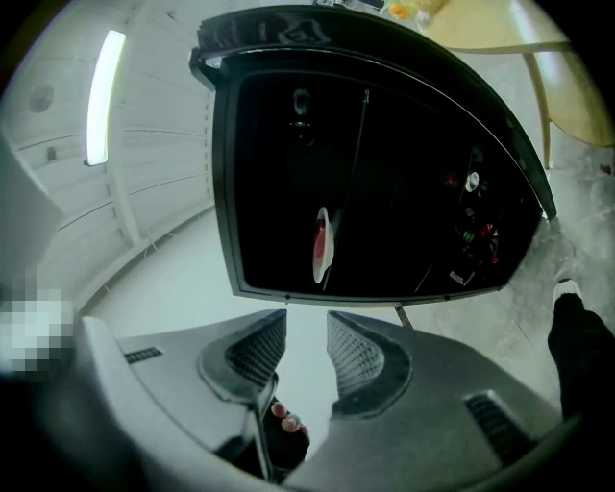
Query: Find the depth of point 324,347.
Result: Estimated at 78.2 cm.
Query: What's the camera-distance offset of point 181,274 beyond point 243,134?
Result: I'd say 97.7 cm.
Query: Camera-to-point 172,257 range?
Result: Point 172,257 sits about 130.7 cm away.
